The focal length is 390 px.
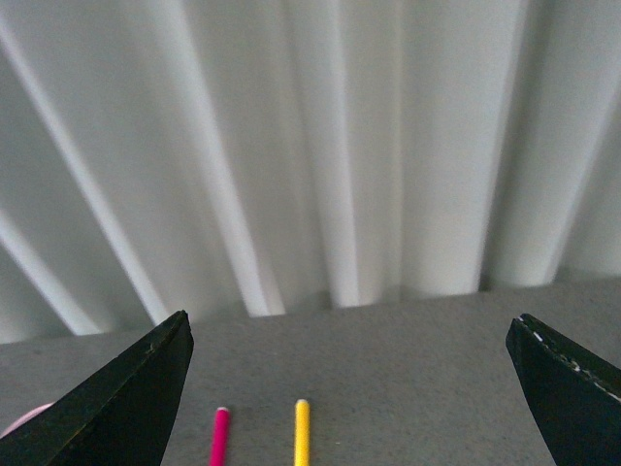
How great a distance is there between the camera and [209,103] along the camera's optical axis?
400 millimetres

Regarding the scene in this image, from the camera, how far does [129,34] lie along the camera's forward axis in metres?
0.40

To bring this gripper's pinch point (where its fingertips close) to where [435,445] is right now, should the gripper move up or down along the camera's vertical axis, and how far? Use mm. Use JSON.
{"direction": "down", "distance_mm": 212}

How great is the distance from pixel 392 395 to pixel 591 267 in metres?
0.41

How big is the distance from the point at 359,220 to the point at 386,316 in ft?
0.55

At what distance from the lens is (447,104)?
44.4 centimetres

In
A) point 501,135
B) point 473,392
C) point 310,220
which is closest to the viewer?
point 501,135

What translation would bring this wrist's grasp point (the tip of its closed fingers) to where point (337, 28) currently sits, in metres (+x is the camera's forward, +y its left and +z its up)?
(0.275, -0.018, 0.227)

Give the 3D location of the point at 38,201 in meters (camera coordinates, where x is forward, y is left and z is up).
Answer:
(0.503, 0.358, 0.048)

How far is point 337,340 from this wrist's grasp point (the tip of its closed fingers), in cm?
48.8

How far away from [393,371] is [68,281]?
19.09 inches

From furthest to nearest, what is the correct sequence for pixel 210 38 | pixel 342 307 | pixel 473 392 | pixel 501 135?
pixel 342 307 > pixel 473 392 > pixel 501 135 > pixel 210 38

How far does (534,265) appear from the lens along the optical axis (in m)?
0.58

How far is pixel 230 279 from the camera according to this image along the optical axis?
641 millimetres

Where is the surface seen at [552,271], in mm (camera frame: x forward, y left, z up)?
(590, -372, -52)

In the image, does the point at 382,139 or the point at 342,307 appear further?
the point at 342,307

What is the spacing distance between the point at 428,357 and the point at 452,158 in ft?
0.88

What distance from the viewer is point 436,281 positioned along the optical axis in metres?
0.62

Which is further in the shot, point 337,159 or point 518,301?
point 518,301

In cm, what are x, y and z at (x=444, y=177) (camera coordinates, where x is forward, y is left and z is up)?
(50.2, -17.5, 7.9)

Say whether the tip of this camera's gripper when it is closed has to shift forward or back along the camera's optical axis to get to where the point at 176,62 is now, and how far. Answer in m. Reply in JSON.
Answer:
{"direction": "forward", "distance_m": 0.296}

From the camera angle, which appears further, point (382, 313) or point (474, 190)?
point (382, 313)

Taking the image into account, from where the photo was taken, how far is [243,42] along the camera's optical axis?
0.41 metres

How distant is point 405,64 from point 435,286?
35.0cm

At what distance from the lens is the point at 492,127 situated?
436 mm

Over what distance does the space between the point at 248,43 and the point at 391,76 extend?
164 millimetres

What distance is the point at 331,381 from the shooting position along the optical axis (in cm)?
51.6
